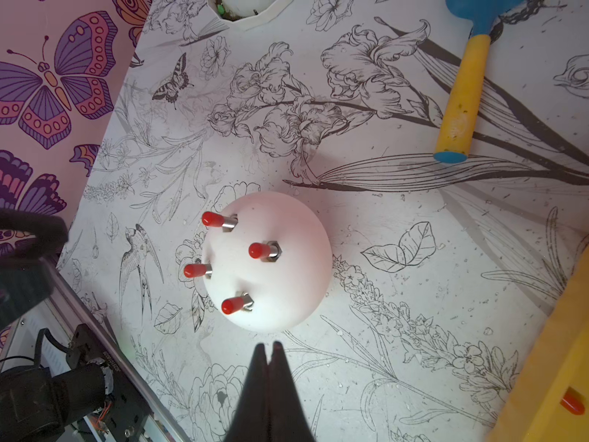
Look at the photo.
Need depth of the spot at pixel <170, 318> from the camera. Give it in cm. 33.8 cm
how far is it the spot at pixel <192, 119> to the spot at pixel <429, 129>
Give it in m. 0.309 m
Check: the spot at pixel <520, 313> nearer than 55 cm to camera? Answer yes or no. yes
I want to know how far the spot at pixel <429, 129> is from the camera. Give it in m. 0.257 m
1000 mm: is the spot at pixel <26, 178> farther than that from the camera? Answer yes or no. no
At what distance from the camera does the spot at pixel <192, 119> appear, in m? 0.360 m
